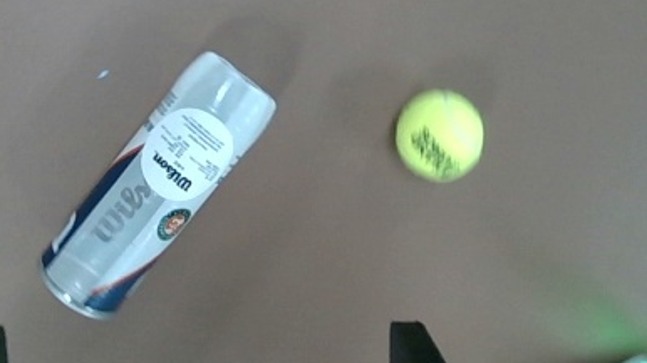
Question: How far does the hand need to go straight ahead to be even with the can at 160,183?
Answer: 30.3 cm

Question: Is the can at 160,183 within 2.8 cm of the gripper's line of approach?
Answer: Nope

